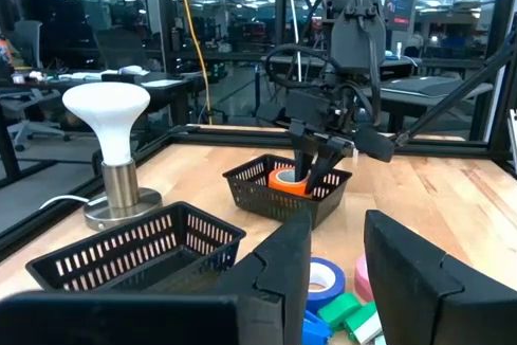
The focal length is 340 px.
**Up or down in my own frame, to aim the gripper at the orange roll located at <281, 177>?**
down

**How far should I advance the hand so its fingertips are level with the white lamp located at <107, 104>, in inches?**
~11.8 inches

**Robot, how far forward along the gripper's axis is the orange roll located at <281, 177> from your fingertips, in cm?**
~37.0 centimeters

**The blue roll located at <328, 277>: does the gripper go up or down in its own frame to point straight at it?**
down

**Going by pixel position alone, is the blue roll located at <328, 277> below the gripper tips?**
yes

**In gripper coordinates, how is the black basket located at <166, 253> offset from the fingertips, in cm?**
16.8 centimeters to the left, 17.1 centimeters down, 23.4 centimeters forward

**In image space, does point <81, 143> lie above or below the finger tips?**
above

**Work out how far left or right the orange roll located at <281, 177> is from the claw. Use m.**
0.045 meters to the left

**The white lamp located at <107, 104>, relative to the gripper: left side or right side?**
left

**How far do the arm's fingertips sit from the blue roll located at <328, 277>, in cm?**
~25.3 centimeters

